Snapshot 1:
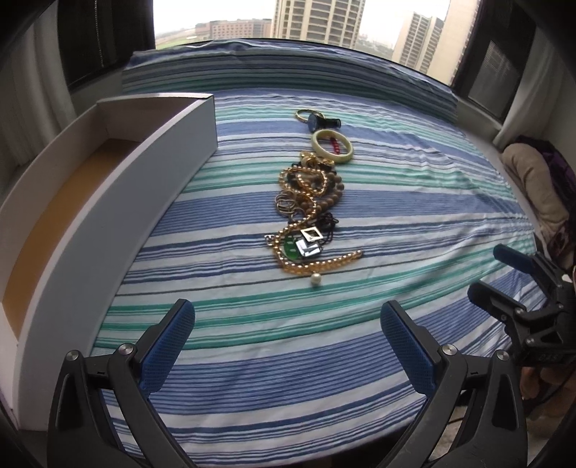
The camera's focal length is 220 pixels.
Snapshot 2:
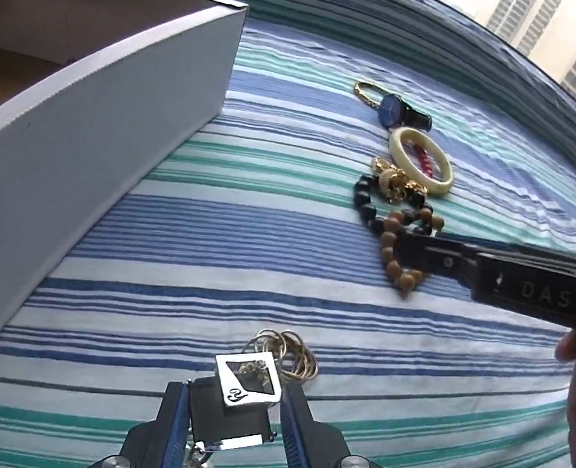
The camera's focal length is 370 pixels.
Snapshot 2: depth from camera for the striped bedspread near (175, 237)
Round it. 8 inches
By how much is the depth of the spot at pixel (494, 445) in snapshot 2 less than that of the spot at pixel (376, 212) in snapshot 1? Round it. 4 inches
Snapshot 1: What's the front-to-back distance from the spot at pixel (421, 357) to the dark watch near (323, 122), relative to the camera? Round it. 12 inches
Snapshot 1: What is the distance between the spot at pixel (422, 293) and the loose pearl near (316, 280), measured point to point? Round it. 6 inches
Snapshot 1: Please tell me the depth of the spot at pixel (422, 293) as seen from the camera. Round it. 9 inches
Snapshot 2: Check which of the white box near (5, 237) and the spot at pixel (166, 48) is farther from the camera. the spot at pixel (166, 48)
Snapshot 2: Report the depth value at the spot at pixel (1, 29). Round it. 11 inches
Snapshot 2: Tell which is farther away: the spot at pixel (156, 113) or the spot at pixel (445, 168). the spot at pixel (445, 168)
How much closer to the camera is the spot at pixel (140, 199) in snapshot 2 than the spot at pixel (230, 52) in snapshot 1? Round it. 8 inches
